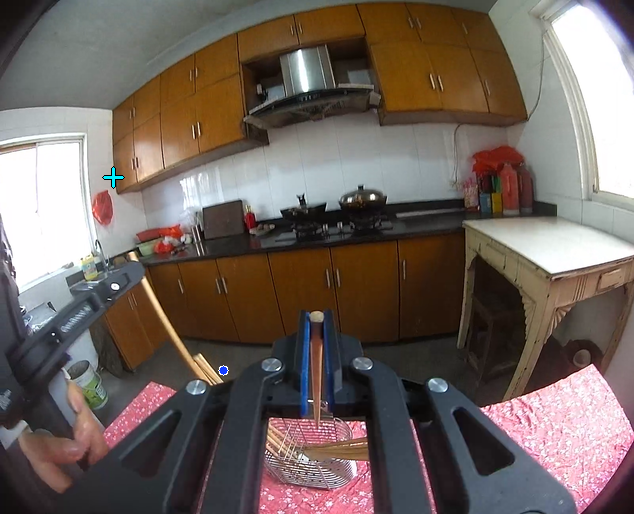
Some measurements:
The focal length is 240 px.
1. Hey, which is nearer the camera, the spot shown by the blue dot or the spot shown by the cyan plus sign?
spot shown by the blue dot
